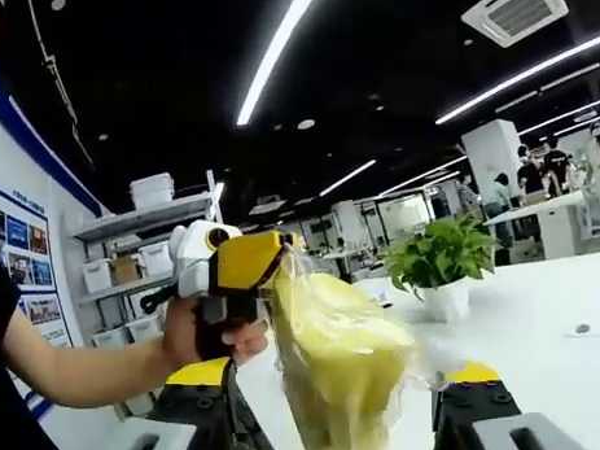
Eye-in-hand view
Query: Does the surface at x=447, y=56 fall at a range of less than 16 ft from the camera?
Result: Yes.
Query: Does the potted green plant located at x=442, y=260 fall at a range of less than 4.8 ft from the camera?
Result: Yes.
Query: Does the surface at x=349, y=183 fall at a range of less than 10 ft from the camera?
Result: No.
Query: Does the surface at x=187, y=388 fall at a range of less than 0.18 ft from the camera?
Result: No.
